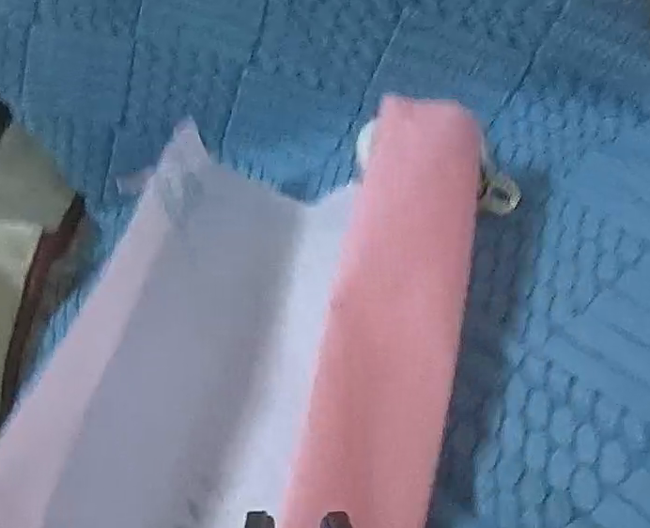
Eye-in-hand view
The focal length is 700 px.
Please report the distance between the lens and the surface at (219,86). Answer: 35.1 centimeters
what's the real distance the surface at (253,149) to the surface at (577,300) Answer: 20.5 centimeters
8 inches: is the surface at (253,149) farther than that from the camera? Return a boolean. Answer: true
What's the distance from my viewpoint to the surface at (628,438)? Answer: 18.8 centimeters
